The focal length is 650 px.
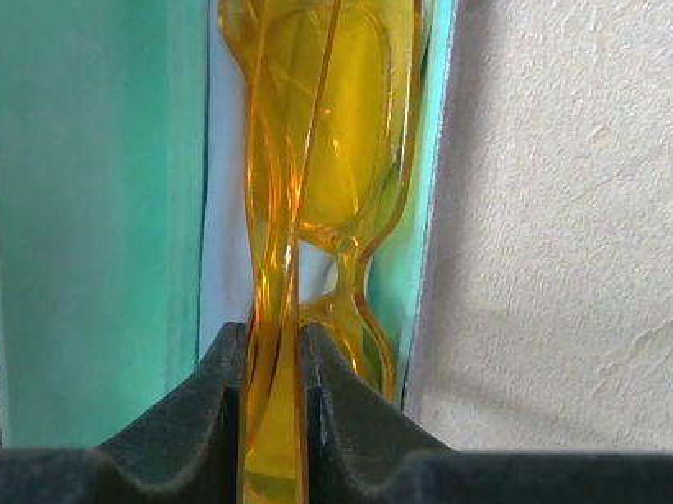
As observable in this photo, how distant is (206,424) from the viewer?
86mm

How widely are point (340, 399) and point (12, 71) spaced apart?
0.250 ft

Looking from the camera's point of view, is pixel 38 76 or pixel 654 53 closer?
pixel 38 76

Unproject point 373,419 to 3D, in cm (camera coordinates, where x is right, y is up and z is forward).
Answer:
(0.5, -2.3, 9.0)

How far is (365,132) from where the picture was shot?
15.3cm

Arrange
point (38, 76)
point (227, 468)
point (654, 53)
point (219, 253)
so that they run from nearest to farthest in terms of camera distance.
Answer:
point (227, 468)
point (38, 76)
point (654, 53)
point (219, 253)

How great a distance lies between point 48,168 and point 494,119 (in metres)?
0.099

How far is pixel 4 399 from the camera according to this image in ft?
0.356

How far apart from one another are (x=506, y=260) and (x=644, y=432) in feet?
0.171

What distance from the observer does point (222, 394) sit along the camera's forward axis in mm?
98

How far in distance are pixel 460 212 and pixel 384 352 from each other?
1.53 inches

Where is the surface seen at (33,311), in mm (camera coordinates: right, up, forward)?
(-57, -11, 117)

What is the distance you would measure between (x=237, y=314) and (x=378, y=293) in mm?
37

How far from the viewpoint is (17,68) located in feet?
0.345

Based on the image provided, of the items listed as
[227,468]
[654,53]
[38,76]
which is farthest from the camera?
[654,53]

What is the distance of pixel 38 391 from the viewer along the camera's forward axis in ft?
0.395

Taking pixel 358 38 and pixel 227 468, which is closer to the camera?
pixel 227 468

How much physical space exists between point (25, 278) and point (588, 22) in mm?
128

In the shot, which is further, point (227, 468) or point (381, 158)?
point (381, 158)

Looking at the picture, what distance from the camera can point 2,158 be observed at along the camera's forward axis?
10.4cm

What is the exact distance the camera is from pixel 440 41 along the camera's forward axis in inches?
5.72

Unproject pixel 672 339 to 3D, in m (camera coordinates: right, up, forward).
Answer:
(0.076, -0.020, 0.152)

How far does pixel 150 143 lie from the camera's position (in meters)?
0.152
